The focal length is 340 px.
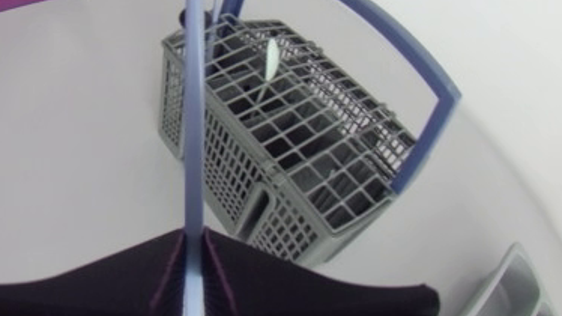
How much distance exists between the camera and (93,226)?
0.268 meters

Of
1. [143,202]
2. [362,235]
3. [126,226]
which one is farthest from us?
[362,235]

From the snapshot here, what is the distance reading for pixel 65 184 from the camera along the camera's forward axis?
11.08 inches

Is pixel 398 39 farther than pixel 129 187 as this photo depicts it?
No

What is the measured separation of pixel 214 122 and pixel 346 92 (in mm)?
127

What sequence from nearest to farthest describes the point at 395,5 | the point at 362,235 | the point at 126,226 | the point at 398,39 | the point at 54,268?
the point at 398,39 < the point at 54,268 < the point at 126,226 < the point at 362,235 < the point at 395,5

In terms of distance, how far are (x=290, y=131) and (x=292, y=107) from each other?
22 millimetres

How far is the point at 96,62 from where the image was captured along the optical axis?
40.3 centimetres

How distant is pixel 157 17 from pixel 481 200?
0.612 meters

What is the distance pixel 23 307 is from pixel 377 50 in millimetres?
731

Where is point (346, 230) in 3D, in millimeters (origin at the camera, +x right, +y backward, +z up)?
(42, -210, -45)

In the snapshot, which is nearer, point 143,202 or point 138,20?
point 143,202

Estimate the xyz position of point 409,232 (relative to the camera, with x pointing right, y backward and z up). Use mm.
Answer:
(159, -389, -88)

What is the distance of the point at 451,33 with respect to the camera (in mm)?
614

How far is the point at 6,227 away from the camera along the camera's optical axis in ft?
0.757

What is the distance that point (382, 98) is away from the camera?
557 mm

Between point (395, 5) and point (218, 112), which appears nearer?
point (218, 112)

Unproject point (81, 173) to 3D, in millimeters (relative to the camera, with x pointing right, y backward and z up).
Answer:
(-194, -295, -17)

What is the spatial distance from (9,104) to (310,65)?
0.351 meters

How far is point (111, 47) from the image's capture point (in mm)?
431

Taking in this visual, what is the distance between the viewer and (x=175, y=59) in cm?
26.9

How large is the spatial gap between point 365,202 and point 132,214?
0.669ft

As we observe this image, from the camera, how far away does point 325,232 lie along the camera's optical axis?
0.206m
